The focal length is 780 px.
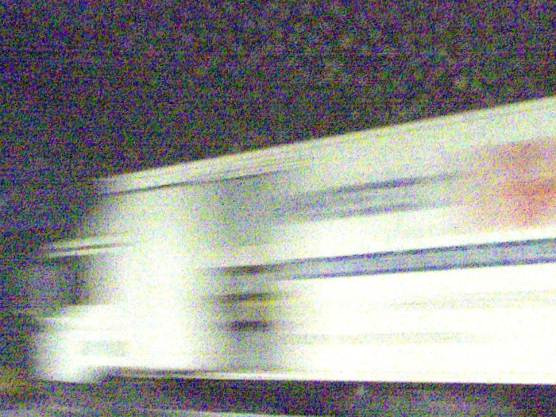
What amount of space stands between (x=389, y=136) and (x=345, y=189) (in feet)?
2.07

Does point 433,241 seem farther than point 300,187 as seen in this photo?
No

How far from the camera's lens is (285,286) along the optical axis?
7.70 meters

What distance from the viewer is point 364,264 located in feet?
23.6

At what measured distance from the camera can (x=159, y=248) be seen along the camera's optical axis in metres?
8.60

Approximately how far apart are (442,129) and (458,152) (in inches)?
9.5

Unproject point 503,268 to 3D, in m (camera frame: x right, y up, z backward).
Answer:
(1.87, -0.47, -6.35)

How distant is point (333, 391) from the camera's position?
8285 mm

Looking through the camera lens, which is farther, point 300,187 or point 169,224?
point 169,224

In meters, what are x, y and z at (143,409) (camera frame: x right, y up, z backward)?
(-1.55, -2.22, -8.93)

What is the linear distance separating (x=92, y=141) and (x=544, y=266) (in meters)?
9.31

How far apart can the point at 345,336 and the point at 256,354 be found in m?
1.10

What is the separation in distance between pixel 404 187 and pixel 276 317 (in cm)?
180

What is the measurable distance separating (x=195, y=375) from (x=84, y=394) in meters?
2.03

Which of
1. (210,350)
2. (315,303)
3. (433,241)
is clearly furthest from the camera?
(210,350)

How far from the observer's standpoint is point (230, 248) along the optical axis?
818cm

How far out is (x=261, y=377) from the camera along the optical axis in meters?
7.81

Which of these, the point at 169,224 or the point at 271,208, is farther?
the point at 169,224

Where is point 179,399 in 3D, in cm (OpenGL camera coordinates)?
(-111, -208, -876)

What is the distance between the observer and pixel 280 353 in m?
7.70

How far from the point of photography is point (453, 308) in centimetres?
657

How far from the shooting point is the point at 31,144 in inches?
573

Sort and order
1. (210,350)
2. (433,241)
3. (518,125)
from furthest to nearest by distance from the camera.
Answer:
(210,350), (433,241), (518,125)
